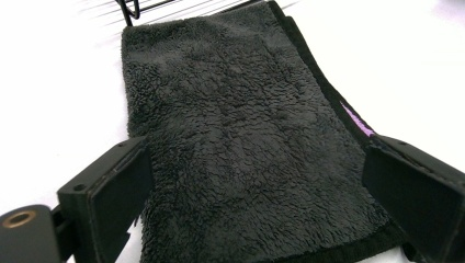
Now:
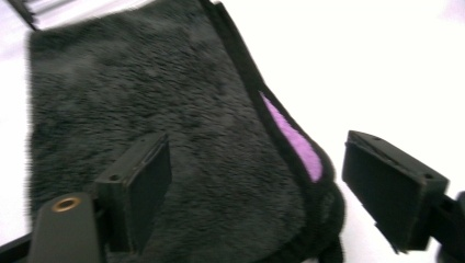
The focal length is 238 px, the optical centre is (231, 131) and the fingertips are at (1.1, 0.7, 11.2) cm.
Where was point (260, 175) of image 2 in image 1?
[347, 165]
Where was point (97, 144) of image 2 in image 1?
[195, 126]
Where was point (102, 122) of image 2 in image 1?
[197, 107]
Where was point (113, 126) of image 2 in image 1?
[208, 112]
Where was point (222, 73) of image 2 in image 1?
[299, 76]
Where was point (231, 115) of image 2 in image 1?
[313, 112]
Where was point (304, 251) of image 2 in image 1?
[390, 240]
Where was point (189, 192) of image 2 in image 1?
[285, 174]
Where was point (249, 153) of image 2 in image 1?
[334, 146]
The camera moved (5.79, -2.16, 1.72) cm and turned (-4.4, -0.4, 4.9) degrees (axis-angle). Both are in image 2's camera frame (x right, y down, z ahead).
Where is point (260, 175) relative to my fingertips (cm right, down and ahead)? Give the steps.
Same point in image 1: (347, 165)
Lens distortion: small
Without the rotation = (347, 165) rotated by (4.4, 0.4, -4.9) degrees = (350, 137)
Parallax in x = 350 - 260 = 90 px
Pixels from centre = 350 - 231 = 119 px
Depth = (focal length * move right - pixels from centre * move ahead) / parallax = (238 * 5.79 - 119 * 1.72) / 90 = (1378.02 - 204.68) / 90 = 1173.34 / 90 = 13.0 cm
Right of the camera = (x - centre x) * depth / focal length = (260 - 231) * 13.0 / 238 = 1.6 cm
Down from the camera = (y - centre y) * depth / focal length = (175 - 131) * 13.0 / 238 = 2.4 cm
From the fingertips = (right, down, depth) - fingertips = (1.6, 2.4, 13.0) - (1.1, 0.7, 11.2) = (0.5, 1.7, 1.8) cm
Between the fingers? no
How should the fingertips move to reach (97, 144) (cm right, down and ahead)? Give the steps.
Same point in image 1: (195, 126)
Lens distortion: small
Without the rotation = (195, 126) rotated by (4.4, 0.4, -4.9) degrees = (195, 111)
Parallax in x = 195 - 97 = 98 px
Pixels from centre = 195 - 231 = -36 px
Depth = (focal length * move right - pixels from centre * move ahead) / parallax = (238 * 5.79 - (-36) * 1.72) / 98 = (1378.02 - (-61.92)) / 98 = 1439.94 / 98 = 14.7 cm
Right of the camera = (x - centre x) * depth / focal length = (97 - 231) * 14.7 / 238 = -8.3 cm
Down from the camera = (y - centre y) * depth / focal length = (144 - 131) * 14.7 / 238 = 0.8 cm
From the fingertips = (right, down, depth) - fingertips = (-8.3, 0.8, 14.7) - (1.1, 0.7, 11.2) = (-9.4, 0.1, 3.5) cm
Between the fingers? no
